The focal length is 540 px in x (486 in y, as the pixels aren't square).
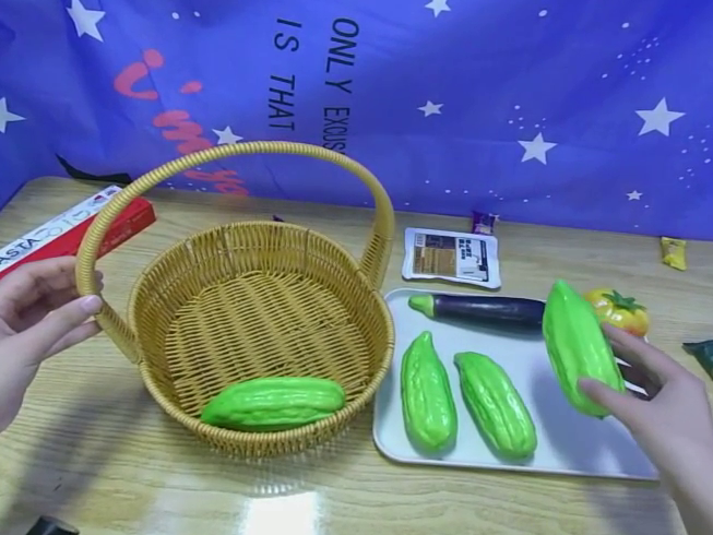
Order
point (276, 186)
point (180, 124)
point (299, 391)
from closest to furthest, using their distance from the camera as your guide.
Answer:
point (299, 391) → point (180, 124) → point (276, 186)

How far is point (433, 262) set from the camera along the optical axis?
0.668 meters

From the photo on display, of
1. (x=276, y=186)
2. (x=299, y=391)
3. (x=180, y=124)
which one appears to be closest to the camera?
(x=299, y=391)

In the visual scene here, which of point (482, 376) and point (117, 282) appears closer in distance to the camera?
point (482, 376)

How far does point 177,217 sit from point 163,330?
21.7cm

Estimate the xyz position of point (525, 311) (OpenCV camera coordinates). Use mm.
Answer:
(183, 53, 575)

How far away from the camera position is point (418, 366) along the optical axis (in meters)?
0.520

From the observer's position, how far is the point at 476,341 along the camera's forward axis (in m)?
0.583

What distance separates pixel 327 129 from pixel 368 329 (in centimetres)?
24.8

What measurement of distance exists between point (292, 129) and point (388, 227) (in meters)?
0.192

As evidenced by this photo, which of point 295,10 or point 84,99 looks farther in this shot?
point 84,99

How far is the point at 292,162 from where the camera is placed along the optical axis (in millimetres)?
666

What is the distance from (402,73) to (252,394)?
0.365 m

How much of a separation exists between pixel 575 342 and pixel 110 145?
1.908ft

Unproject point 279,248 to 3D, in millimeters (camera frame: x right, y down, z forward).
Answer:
(-88, -24, 625)

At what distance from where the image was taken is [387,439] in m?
0.505

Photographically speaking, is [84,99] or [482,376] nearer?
[482,376]

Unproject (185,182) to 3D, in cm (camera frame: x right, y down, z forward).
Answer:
(-23.9, -13.2, 76.0)

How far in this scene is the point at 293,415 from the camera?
0.478 m

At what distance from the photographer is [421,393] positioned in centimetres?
49.9

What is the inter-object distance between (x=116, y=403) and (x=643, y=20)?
2.087 ft

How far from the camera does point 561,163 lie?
643mm

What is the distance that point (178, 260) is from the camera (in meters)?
0.578
